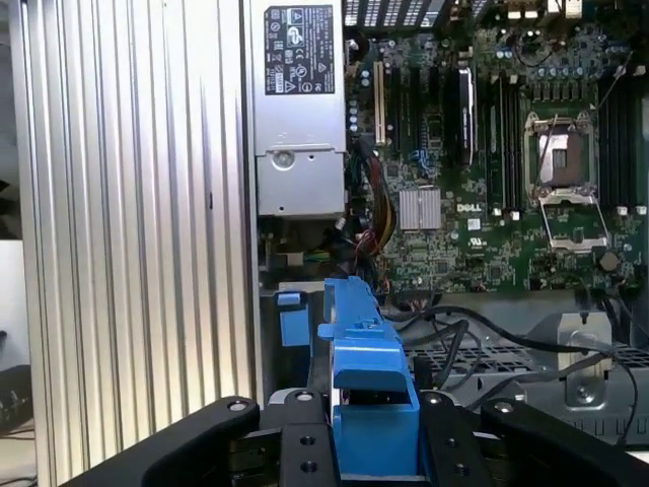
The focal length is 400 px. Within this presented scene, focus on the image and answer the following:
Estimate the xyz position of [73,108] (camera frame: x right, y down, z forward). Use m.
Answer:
(-0.298, -0.168, 0.474)

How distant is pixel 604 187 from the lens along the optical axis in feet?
1.44

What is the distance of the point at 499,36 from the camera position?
0.43m

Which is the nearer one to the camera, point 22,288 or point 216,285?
point 216,285

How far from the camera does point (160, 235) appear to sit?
1.566 ft

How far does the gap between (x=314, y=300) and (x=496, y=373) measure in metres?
0.18

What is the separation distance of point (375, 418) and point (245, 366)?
1.318 feet

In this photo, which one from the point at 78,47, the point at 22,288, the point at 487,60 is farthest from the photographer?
the point at 22,288

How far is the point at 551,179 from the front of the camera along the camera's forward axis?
437 mm

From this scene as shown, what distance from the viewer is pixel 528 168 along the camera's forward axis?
438 millimetres

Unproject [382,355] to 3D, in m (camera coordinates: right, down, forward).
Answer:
(0.017, 0.030, 0.113)

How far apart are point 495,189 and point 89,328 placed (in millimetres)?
497

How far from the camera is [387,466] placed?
10.3cm

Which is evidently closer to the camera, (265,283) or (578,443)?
(578,443)

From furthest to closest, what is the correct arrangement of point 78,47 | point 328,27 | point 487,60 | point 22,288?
point 22,288 > point 78,47 > point 487,60 > point 328,27

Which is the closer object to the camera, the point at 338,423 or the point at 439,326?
the point at 338,423

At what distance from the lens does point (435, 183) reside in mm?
440

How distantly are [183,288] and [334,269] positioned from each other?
200 millimetres

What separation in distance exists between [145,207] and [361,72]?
29.2 centimetres

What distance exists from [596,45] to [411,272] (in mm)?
320

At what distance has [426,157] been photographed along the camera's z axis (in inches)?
17.27

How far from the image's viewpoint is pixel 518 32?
0.43 meters

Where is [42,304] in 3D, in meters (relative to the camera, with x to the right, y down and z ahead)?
(-0.344, 0.068, 0.485)
